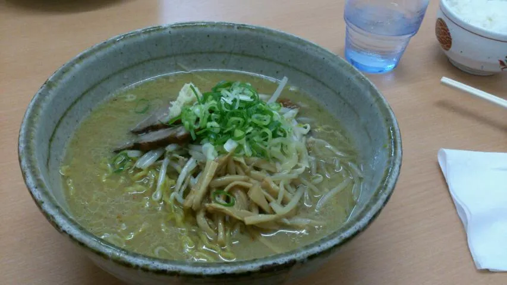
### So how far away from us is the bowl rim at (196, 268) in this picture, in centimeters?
36.0

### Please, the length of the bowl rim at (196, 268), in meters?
0.210

